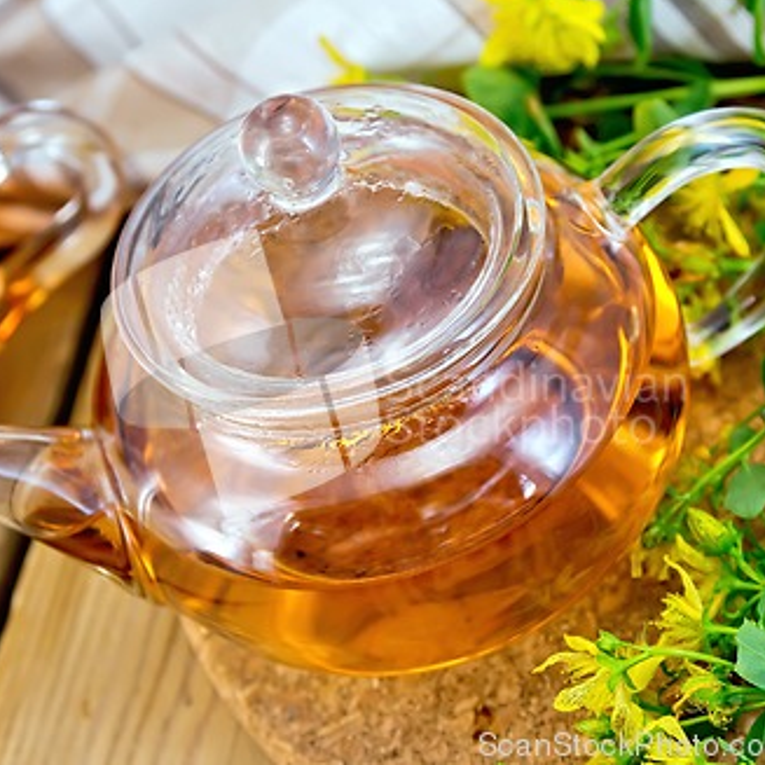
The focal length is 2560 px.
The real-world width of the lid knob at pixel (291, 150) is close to 20 millimeters.
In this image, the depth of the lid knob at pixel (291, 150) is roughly 451 millimeters.
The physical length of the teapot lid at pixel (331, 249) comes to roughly 80 millimeters.
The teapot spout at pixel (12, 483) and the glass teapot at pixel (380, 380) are 85 millimeters apart.
